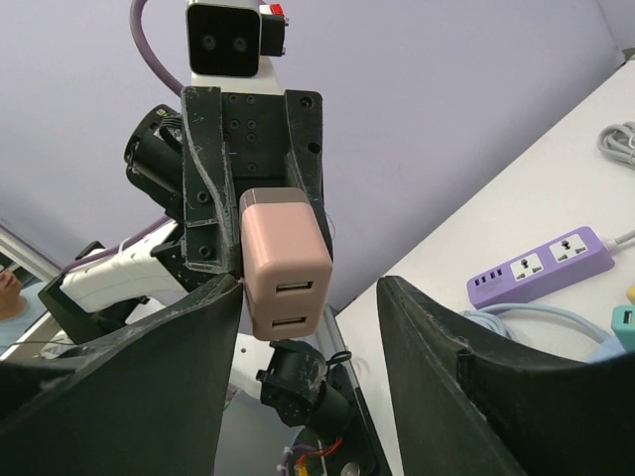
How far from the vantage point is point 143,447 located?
0.070 meters

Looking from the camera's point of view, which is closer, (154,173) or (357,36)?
(154,173)

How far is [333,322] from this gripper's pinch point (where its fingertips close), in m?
0.611

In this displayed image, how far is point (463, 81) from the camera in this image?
698 mm

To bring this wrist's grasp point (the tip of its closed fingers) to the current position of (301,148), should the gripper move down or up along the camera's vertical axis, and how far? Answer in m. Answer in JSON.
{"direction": "up", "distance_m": 0.065}

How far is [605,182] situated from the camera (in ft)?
1.684

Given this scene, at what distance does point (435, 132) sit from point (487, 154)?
0.118 m

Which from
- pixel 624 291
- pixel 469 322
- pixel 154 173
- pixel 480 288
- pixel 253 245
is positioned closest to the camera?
pixel 469 322

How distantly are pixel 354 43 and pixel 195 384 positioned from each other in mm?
671

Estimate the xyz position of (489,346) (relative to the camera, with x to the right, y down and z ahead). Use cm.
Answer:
(3.5, 2.3, 7.8)

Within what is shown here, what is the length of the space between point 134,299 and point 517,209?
57.0 cm

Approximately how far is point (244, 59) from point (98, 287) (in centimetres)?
32.6

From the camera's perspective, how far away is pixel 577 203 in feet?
1.710

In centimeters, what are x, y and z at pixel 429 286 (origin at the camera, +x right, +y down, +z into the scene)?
(18.3, 8.2, 62.4)

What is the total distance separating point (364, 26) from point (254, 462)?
0.733 m

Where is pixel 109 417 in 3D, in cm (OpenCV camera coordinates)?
(-3.1, 2.7, 5.7)

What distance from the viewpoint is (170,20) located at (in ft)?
1.940

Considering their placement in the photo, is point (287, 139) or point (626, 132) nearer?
point (287, 139)

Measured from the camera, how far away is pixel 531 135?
0.746 metres

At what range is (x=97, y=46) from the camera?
23.50 inches

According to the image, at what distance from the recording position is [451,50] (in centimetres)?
67.7

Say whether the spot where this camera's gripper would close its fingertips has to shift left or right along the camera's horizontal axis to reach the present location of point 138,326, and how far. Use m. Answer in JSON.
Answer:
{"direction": "left", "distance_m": 0.039}

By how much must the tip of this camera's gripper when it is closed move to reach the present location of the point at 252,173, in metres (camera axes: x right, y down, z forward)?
(-0.032, -0.053, 0.065)

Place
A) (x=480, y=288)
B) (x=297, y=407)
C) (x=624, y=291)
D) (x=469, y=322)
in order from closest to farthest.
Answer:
(x=469, y=322) < (x=624, y=291) < (x=297, y=407) < (x=480, y=288)

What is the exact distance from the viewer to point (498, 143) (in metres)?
0.742

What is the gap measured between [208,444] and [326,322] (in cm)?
65.9

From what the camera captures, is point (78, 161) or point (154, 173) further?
point (78, 161)
